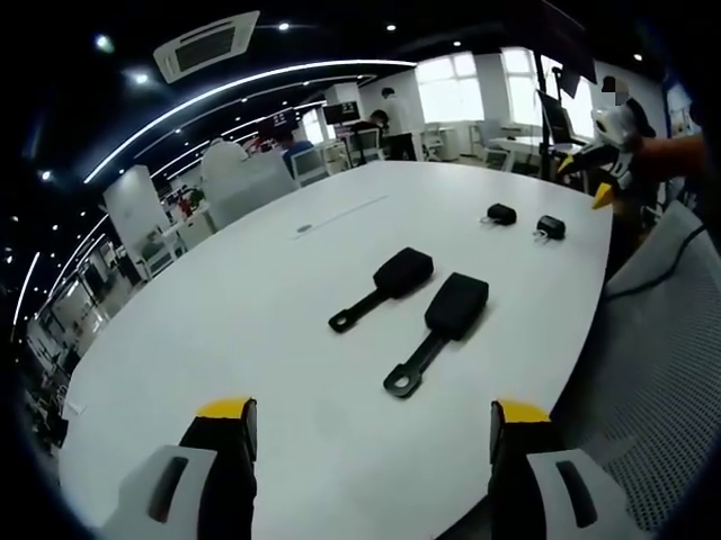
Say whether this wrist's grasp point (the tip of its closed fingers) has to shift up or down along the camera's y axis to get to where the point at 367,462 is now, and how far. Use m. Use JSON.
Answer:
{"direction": "down", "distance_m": 0.085}

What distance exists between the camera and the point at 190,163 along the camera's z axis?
4.009 meters

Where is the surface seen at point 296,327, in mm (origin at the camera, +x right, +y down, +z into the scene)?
(-100, 53, 301)

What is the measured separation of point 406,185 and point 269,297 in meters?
0.522

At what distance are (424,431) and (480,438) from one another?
0.048 metres

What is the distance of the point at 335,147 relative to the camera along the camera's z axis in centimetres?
301.3

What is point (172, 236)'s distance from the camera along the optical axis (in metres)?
1.836

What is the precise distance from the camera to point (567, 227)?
1.119ft

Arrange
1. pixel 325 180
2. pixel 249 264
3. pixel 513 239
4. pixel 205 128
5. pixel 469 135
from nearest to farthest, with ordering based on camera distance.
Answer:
pixel 513 239 < pixel 249 264 < pixel 325 180 < pixel 469 135 < pixel 205 128

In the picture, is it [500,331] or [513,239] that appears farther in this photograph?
[513,239]

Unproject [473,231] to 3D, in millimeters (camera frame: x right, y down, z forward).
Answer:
(180, -101, 390)

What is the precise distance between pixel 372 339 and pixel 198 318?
0.361 meters

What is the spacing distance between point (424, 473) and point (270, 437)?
0.148 m

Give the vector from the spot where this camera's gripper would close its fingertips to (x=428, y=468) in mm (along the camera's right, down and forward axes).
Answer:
(40, 83, 29)

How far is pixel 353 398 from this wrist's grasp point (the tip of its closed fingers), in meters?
0.107

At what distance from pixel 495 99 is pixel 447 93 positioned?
0.979m

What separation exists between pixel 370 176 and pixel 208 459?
3.161 feet

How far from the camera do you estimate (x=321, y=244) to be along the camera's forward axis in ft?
1.551

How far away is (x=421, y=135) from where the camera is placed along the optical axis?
3267mm

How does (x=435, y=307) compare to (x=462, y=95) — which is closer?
(x=435, y=307)

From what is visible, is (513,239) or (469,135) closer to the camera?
(513,239)

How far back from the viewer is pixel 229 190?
95.5 cm

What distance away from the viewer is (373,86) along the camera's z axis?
4.153 metres

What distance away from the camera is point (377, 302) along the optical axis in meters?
0.302

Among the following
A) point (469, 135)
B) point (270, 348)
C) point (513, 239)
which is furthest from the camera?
point (469, 135)

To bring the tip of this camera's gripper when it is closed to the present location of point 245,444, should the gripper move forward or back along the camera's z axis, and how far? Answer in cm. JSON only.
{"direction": "back", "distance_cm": 4.7}

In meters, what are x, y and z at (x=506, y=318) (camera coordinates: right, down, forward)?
(0.150, 0.035, 0.236)
